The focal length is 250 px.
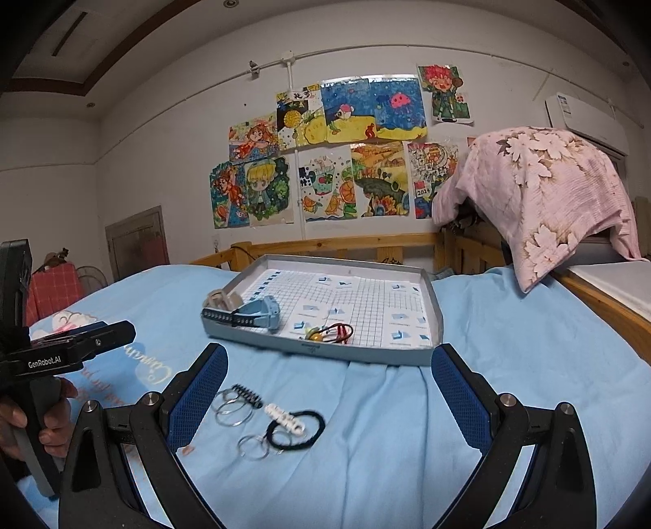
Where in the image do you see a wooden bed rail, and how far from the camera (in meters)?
(346, 244), 1.166 meters

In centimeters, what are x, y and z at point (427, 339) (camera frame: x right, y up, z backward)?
(14.3, -9.3, -33.2)

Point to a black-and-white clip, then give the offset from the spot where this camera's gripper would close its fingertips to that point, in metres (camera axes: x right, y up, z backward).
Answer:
[246,395], offset (-0.094, -0.103, -0.125)

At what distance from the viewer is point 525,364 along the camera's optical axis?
0.624 ft

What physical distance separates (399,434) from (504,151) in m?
0.592

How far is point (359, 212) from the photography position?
1166 mm

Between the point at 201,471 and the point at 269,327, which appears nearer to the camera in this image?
the point at 201,471

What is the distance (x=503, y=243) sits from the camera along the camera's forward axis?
0.497 m

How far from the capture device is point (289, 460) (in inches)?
6.70

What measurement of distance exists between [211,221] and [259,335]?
4.058 feet

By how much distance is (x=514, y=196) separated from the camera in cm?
37.7

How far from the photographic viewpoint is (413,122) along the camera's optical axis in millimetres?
991

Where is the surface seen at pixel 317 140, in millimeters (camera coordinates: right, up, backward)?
(-48, 659, -1106)

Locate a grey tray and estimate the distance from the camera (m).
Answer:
(435, 313), 0.350 m

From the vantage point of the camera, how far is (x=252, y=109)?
111.6cm

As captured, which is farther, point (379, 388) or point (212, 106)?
point (212, 106)

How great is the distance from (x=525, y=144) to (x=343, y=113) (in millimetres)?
919

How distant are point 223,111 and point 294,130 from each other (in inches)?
19.50

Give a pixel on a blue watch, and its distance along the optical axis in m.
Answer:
(256, 313), 0.338 m

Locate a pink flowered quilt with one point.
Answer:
(549, 191)

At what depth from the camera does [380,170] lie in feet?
3.580

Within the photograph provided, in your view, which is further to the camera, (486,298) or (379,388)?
(486,298)

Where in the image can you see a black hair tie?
(299,431)
